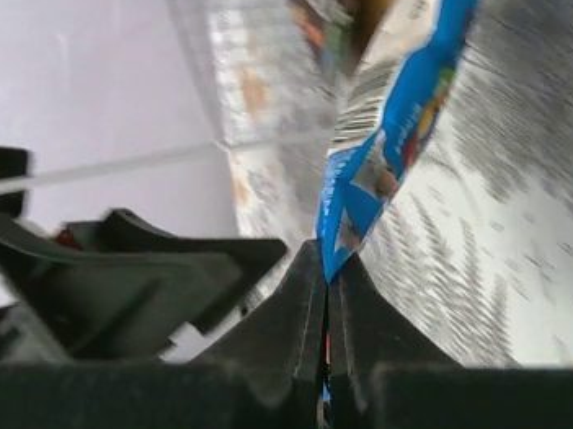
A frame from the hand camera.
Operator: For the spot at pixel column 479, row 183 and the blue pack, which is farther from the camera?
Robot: Between the blue pack and the spot at pixel column 479, row 183, the one that lies farther from the camera is the spot at pixel column 479, row 183.
